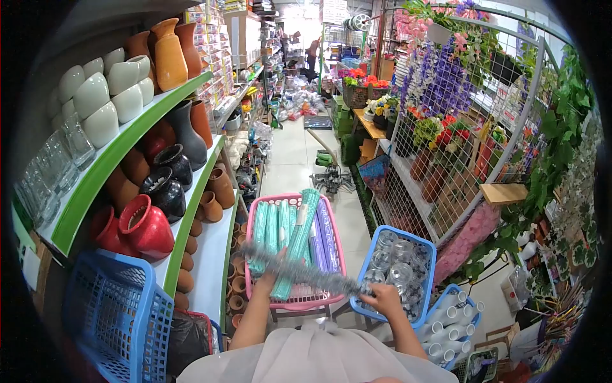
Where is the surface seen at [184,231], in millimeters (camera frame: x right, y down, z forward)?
(-395, 130, 512)

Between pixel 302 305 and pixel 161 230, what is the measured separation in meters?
0.447

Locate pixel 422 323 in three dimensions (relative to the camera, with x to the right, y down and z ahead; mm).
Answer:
(429, 512, 527)

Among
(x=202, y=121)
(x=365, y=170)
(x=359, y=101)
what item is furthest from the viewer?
(x=359, y=101)

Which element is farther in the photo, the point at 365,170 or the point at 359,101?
the point at 359,101

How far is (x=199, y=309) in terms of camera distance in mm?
668

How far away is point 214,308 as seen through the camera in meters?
0.671

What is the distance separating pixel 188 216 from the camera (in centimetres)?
54.5

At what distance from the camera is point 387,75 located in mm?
2054

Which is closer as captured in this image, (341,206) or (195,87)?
(195,87)

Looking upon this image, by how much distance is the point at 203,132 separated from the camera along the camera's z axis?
2.402ft

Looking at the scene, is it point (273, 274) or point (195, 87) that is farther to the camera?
point (195, 87)

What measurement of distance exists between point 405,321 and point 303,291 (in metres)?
0.398

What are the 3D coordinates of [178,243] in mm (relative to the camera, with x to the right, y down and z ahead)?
(-393, 160, 471)

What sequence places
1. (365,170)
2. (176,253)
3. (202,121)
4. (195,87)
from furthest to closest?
(365,170) > (202,121) > (195,87) > (176,253)

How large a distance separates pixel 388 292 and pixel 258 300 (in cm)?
32.3

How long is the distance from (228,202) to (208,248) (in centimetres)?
28.8

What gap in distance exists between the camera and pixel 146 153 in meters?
0.491

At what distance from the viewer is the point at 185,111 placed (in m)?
0.570

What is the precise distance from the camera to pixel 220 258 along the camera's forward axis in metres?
0.859

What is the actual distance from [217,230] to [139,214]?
2.024ft

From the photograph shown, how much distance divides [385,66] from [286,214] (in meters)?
2.347

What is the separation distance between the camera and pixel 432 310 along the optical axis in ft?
2.135
